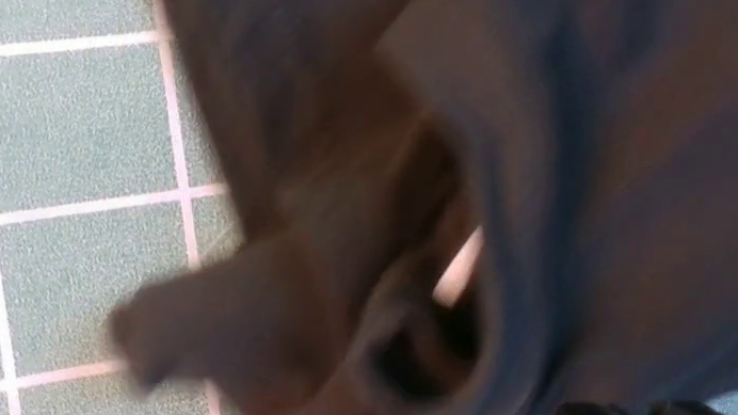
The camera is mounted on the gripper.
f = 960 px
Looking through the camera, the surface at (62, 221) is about 226 millimetres away.
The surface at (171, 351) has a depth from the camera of 231 millimetres.
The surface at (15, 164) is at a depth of 223 millimetres.
